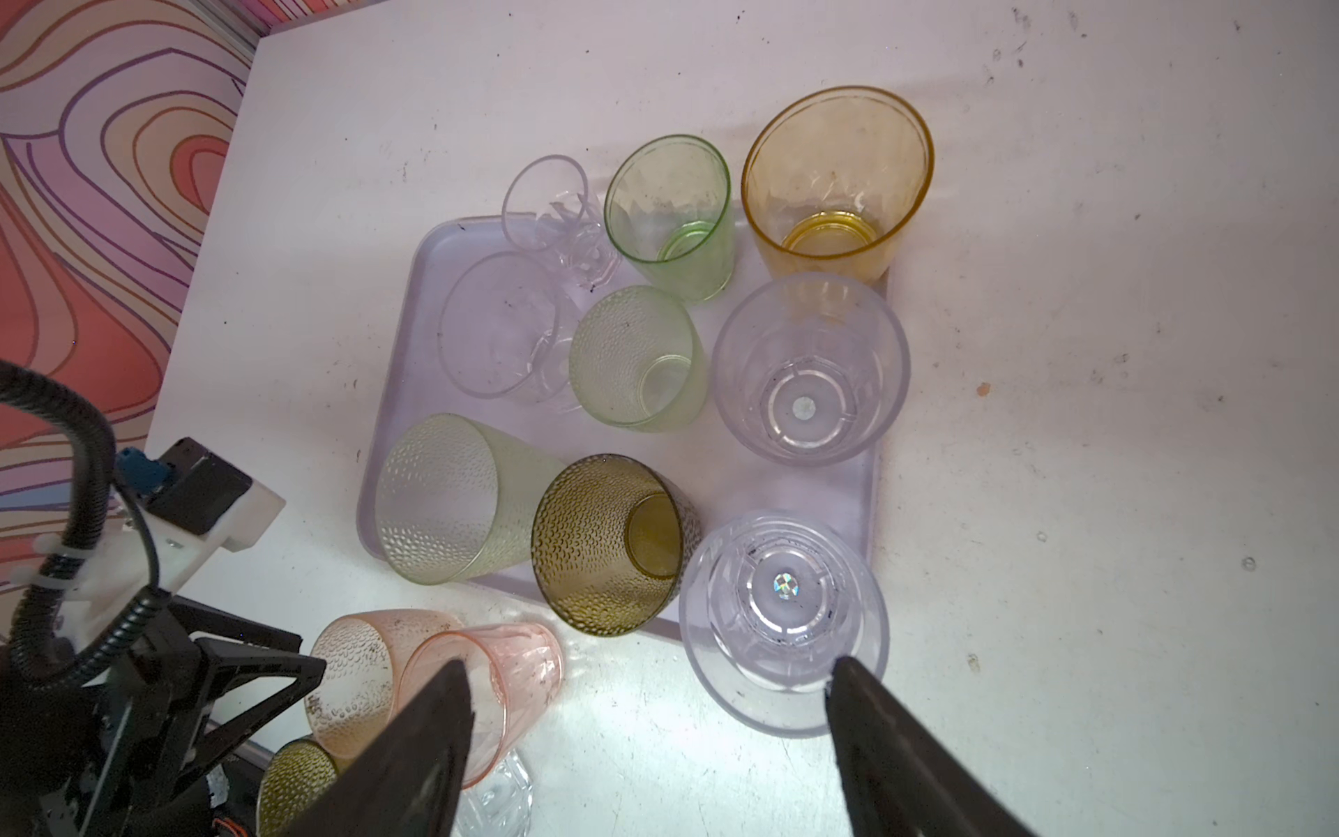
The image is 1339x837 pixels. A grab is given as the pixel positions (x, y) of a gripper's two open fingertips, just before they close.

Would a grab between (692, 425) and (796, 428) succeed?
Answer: No

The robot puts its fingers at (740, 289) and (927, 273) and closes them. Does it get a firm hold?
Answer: Yes

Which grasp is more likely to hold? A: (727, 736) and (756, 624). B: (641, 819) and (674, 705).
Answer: A

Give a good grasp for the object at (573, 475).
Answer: [[679, 670], [729, 485]]

